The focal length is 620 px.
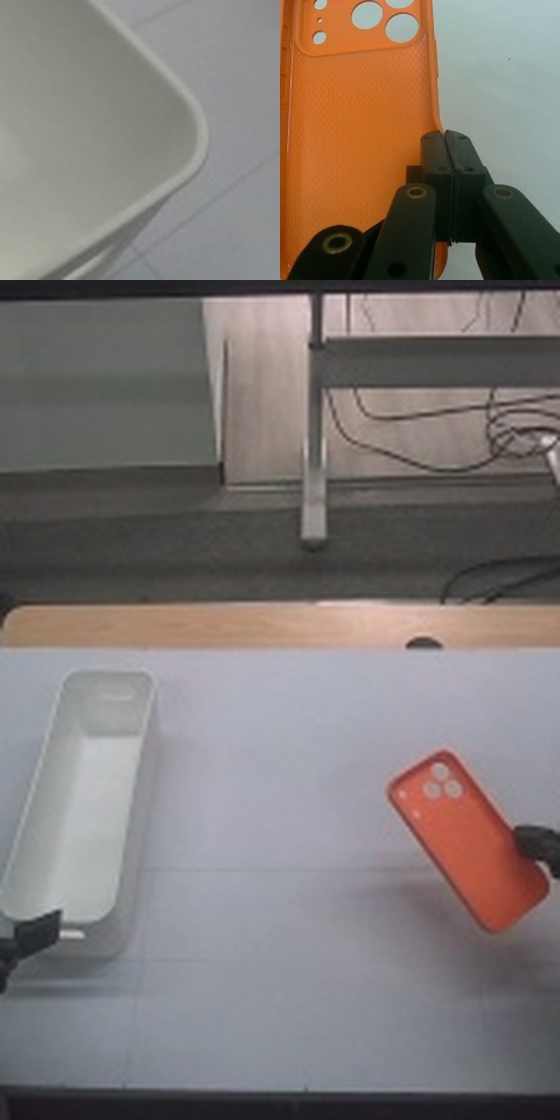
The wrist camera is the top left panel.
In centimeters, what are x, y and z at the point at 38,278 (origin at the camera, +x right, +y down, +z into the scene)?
(-2.1, 2.8, 12.7)

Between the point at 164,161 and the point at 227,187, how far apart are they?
0.10 metres

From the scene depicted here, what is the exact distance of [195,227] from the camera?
256 mm

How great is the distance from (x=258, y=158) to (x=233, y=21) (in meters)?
0.09

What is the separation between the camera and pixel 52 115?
0.715ft

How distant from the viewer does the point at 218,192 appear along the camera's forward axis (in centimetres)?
27.0

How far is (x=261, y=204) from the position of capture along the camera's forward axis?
273mm

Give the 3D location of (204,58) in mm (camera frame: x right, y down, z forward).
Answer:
(31, -40, 313)

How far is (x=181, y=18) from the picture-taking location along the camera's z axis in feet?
1.06

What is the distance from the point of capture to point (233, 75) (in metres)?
0.31

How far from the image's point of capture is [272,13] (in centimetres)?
34.8

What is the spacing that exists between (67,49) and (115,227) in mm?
76

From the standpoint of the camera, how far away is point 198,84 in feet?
0.99

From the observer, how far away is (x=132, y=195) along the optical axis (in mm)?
199

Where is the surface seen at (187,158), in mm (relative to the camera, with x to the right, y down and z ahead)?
(11, 5, 159)

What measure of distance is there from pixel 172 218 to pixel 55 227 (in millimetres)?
49
